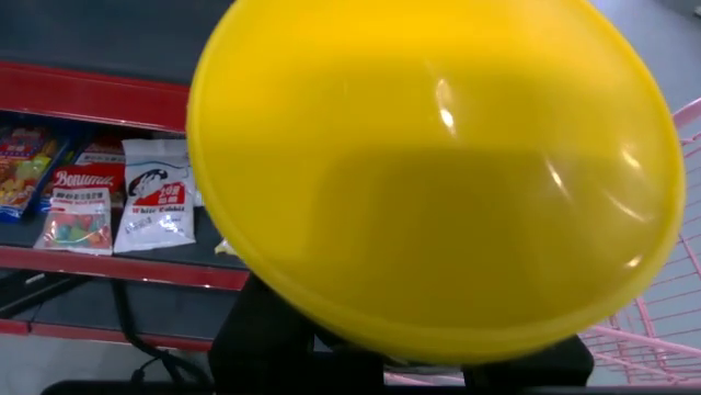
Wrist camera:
Judging by eye, the point at (x=32, y=340) is 962 mm from the camera.
The z-distance from the camera to the point at (x=77, y=296) is 968 mm.
In this image, the depth of the point at (x=148, y=20) is roughly 335 mm.
From the viewpoint of this photo, the point at (x=154, y=221) is 647 mm away.
The point at (x=73, y=179) sits 657 mm from the camera.
A string stretched from the point at (x=130, y=80) to the point at (x=183, y=36) would measure 68 mm.
The point at (x=130, y=80) lies at roughly 289 mm from the camera.
The depth of the point at (x=183, y=36) is 325 mm.
